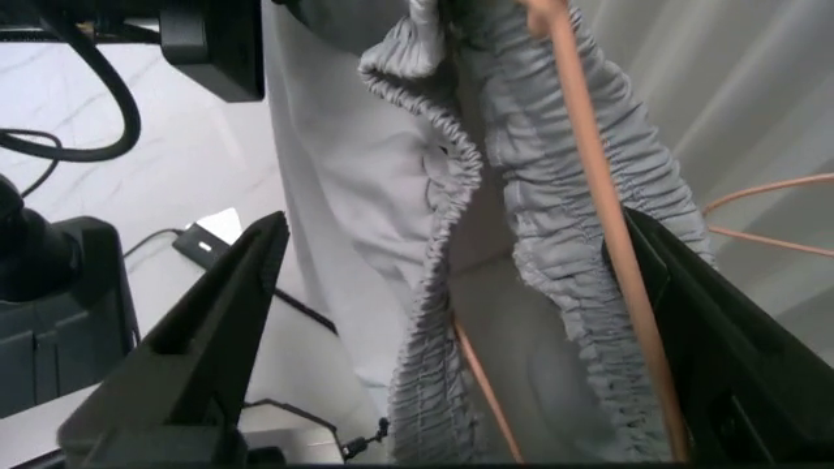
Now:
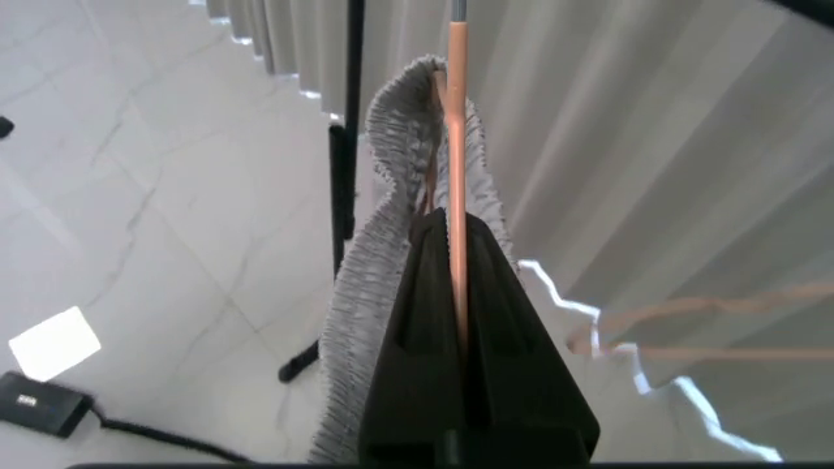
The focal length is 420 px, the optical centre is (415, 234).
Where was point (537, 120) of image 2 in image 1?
[707, 72]
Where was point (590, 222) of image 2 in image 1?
[744, 196]
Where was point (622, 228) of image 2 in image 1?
[783, 207]
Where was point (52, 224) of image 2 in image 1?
[232, 118]
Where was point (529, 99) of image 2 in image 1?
[703, 46]
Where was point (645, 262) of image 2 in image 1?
[804, 251]
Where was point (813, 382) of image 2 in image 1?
out of view
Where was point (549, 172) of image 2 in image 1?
[706, 133]
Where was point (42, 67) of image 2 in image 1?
out of view
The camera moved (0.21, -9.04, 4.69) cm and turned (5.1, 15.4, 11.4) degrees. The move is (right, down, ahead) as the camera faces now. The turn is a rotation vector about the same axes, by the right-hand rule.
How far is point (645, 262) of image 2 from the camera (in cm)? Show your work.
In image 1: (804, 251)
Lens distortion: too large to triangulate
Depth by eye ≈ 107.0 cm
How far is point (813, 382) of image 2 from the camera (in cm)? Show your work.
In image 1: out of view, so can't triangulate
Depth by eye ≈ 90.6 cm
